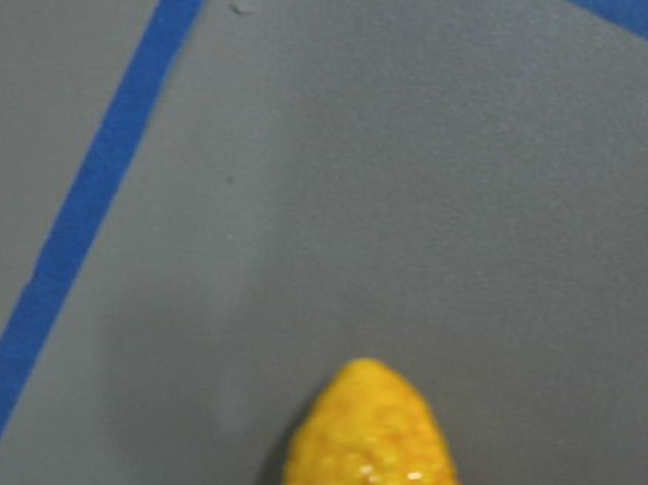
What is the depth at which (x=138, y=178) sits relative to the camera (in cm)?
16.1

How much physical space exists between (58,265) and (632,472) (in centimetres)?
14.0

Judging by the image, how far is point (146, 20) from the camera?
6.22 inches

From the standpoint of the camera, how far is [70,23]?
159mm

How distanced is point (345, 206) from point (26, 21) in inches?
3.29

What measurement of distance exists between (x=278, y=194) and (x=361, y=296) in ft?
0.10

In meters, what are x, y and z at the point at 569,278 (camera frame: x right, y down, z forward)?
(0.055, 0.008, 0.157)

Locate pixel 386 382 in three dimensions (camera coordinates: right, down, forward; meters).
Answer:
(0.013, 0.030, 0.151)

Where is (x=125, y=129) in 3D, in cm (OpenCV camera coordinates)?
(-4.5, -2.6, 16.0)

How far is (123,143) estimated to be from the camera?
160 mm

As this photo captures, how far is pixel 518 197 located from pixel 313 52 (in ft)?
0.18

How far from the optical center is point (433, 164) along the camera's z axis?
0.16 meters

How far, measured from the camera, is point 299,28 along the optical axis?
15.6cm

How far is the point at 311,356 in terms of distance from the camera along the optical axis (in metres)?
0.16

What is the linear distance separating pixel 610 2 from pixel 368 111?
57mm

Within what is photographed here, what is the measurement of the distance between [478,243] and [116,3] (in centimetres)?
9.8

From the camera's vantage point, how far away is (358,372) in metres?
0.15

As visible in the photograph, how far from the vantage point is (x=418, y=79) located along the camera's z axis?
0.16 m
